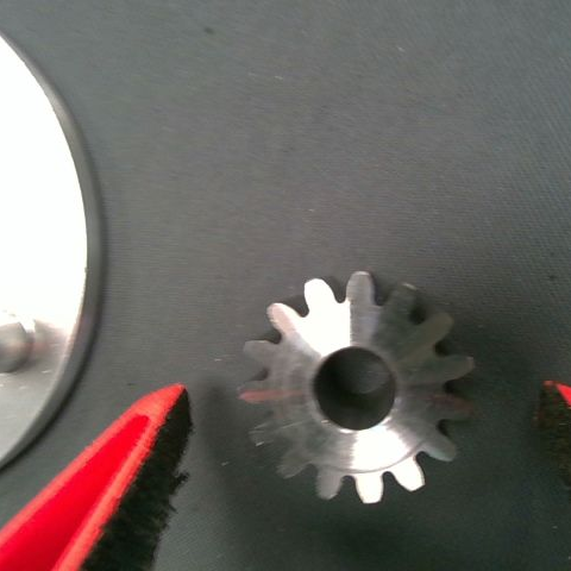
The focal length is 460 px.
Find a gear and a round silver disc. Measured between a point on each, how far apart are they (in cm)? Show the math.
Gear: pixel (351, 389), depth ≈ 9.9 cm
Round silver disc: pixel (18, 223), depth ≈ 10.5 cm
Offset in the image plane ≈ 8.5 cm
Depth offset = 10.5 - 9.9 = 0.6 cm
Straight-line distance = √(offset in the image plane² + depth offset²) = √(8.5² + 0.6²) = 8.5 cm
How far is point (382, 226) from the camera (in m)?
0.10
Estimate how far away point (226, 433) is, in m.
0.11
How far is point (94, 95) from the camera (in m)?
0.11
